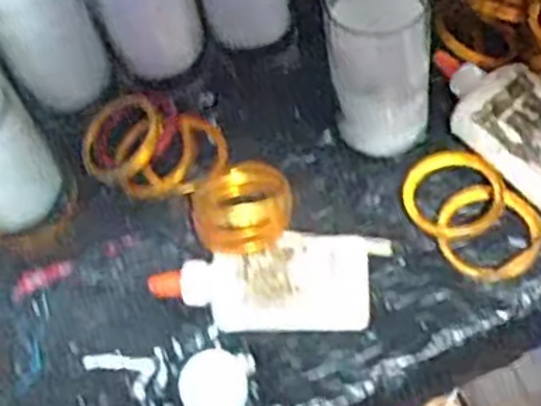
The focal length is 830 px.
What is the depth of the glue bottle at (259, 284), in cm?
54.1
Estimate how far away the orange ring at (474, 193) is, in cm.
57.1
